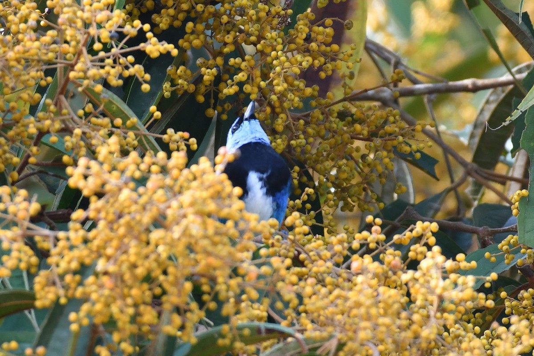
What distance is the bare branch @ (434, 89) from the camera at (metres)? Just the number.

0.743

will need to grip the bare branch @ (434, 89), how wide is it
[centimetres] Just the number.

0.7

